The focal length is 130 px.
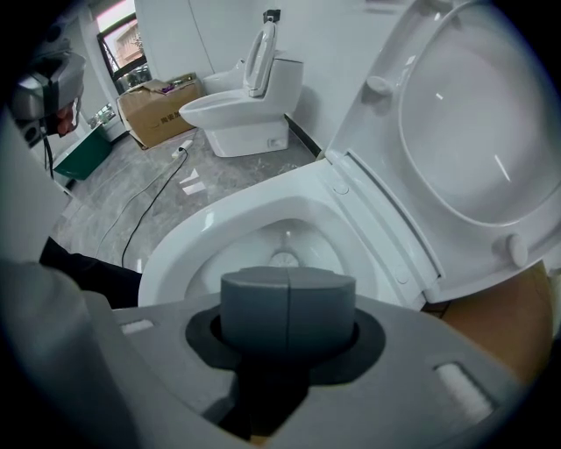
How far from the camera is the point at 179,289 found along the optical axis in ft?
0.65

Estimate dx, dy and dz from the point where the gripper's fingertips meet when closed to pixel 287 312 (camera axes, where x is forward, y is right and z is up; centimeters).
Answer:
(-4.9, 0.9, 0.9)

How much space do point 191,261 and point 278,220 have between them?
19.4 cm

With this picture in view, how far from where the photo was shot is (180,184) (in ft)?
2.56

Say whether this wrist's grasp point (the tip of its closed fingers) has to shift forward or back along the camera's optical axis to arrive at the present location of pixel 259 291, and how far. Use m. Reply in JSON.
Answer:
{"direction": "back", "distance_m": 0.048}

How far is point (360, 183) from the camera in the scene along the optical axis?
0.23m

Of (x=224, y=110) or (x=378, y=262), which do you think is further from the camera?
(x=224, y=110)

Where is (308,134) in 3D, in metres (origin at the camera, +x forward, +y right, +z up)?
(0.930, 0.215, 0.693)

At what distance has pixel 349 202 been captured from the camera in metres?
0.23

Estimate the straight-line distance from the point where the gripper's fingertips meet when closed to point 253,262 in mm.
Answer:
266

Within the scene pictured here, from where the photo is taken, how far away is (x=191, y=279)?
236 mm

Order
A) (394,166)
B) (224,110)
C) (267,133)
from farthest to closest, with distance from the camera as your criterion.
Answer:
(267,133)
(224,110)
(394,166)

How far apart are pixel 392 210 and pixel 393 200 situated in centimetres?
1.9

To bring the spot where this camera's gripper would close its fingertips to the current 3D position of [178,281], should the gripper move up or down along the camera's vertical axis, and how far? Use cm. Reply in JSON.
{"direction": "down", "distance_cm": 5.9}

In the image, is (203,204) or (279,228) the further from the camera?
(203,204)

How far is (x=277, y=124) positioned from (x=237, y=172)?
0.44 m

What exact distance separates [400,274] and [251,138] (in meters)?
1.04

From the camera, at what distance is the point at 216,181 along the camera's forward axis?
80.4cm

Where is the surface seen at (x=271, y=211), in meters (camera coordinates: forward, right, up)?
(0.256, -0.021, 0.019)

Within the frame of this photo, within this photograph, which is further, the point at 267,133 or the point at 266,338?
the point at 267,133

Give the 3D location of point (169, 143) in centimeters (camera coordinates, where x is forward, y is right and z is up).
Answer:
(103.0, -119.5, 83.5)

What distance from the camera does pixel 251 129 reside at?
2.550 feet

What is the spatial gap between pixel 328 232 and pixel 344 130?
0.22 metres

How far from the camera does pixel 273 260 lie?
0.39 metres

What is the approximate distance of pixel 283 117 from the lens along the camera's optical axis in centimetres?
76.5

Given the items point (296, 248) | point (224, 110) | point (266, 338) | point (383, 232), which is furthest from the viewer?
point (224, 110)

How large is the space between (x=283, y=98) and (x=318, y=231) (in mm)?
798
